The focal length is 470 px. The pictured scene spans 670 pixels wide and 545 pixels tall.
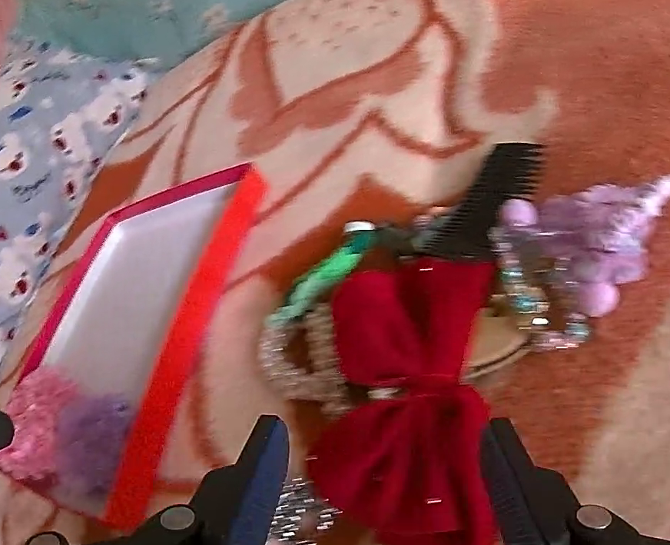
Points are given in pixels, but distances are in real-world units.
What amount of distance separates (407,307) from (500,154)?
0.148 meters

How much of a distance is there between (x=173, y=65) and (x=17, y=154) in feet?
0.892

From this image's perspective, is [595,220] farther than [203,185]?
No

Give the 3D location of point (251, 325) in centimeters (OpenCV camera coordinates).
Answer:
(-5.3, 3.3, 29.8)

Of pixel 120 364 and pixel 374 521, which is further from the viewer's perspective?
pixel 120 364

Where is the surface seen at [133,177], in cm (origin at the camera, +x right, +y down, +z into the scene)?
(-25.9, -12.4, 56.2)

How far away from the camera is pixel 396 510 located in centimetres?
14.9

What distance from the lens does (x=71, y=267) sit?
1.687 feet

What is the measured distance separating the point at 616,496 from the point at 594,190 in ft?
0.466

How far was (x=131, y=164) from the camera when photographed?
586 millimetres

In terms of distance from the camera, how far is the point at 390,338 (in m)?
0.188

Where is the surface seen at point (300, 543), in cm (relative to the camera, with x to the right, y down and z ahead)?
(-1.9, 12.4, 19.4)

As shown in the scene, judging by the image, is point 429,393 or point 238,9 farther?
point 238,9

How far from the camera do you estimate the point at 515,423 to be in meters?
0.170

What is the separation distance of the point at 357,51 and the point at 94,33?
0.489 meters

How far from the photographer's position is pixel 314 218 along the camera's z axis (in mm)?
337

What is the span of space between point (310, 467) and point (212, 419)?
0.367 feet

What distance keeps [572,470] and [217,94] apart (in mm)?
544

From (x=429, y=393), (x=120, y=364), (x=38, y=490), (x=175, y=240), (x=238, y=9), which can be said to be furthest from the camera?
(x=238, y=9)

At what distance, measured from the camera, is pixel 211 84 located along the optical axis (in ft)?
1.835

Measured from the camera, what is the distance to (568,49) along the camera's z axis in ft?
1.002

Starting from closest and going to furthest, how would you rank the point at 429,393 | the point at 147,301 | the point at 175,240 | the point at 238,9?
the point at 429,393 → the point at 147,301 → the point at 175,240 → the point at 238,9

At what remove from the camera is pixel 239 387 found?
0.270m
